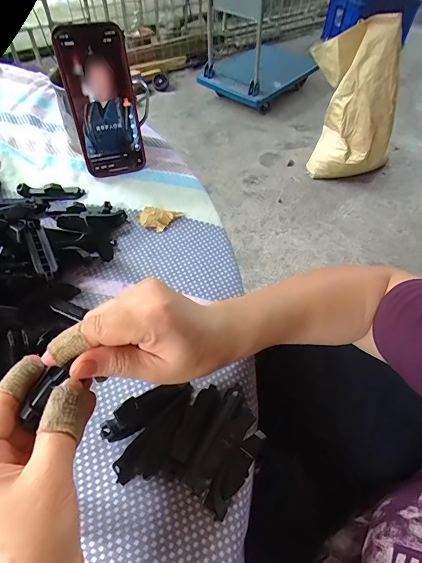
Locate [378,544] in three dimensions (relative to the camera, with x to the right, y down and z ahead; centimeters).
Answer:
(12.4, 19.4, 25.8)

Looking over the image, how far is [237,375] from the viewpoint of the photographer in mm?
300

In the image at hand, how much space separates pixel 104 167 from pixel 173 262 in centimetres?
18.0

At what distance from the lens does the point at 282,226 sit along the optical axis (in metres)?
1.584

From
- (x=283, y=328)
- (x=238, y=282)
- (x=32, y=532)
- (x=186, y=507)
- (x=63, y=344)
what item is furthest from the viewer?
(x=238, y=282)

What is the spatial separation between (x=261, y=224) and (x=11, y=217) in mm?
1338

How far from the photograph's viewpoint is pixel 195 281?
1.176 ft

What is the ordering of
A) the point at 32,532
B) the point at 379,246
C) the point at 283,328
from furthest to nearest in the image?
the point at 379,246
the point at 283,328
the point at 32,532

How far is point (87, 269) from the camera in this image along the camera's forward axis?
0.363m

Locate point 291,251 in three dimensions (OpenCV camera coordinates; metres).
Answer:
(0.341, -0.127, 1.480)

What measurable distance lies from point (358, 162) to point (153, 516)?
1773 mm

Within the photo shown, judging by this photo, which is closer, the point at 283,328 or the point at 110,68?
the point at 283,328

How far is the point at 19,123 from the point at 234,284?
1.409 ft

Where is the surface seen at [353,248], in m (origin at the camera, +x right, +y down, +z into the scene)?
(0.615, -0.142, 1.508)

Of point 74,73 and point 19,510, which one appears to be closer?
point 19,510

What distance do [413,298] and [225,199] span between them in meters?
1.485

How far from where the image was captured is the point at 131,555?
8.73 inches

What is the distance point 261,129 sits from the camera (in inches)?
82.51

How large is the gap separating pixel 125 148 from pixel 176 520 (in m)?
0.409

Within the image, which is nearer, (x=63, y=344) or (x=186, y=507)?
(x=63, y=344)

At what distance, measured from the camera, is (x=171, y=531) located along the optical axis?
0.232 m

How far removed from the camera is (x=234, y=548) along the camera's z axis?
230mm

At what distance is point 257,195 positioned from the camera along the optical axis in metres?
1.736
